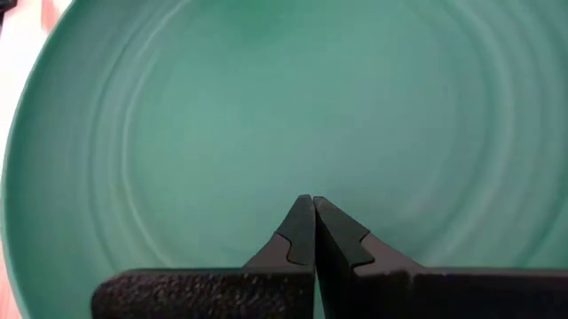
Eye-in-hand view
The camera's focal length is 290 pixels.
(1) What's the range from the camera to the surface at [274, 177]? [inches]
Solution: Approximately 5.5in.
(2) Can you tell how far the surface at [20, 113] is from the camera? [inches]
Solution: Approximately 5.7in.
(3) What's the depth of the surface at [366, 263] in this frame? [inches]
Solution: Approximately 2.3in.
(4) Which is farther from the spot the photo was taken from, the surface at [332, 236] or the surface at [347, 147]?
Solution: The surface at [347, 147].
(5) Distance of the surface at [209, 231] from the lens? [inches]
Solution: Approximately 5.4in.
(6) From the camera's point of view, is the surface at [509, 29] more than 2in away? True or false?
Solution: True.
